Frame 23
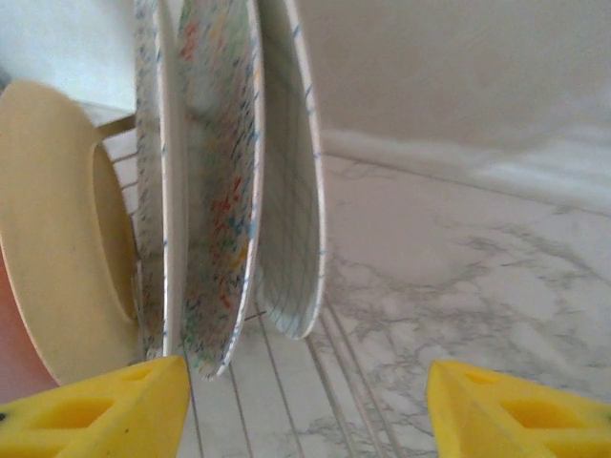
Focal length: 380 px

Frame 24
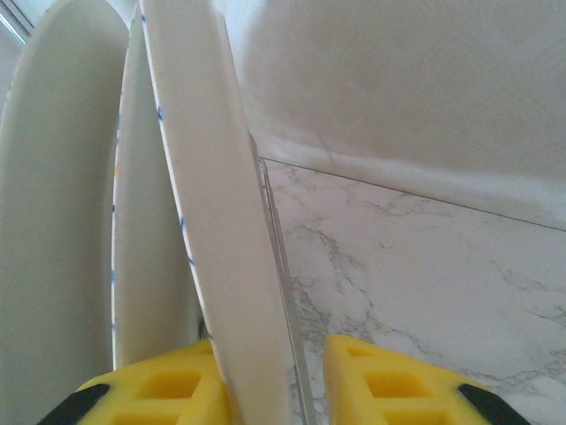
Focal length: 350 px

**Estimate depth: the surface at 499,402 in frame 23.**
68 millimeters.

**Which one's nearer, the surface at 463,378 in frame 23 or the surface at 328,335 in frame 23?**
The surface at 463,378 in frame 23.

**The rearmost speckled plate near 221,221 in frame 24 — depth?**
65 millimeters.

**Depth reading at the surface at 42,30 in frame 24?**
100 millimeters.

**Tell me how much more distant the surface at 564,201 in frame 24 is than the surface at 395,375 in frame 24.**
166 millimeters.

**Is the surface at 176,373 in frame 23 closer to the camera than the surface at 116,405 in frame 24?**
No.

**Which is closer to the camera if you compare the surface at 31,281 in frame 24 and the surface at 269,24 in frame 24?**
The surface at 31,281 in frame 24.

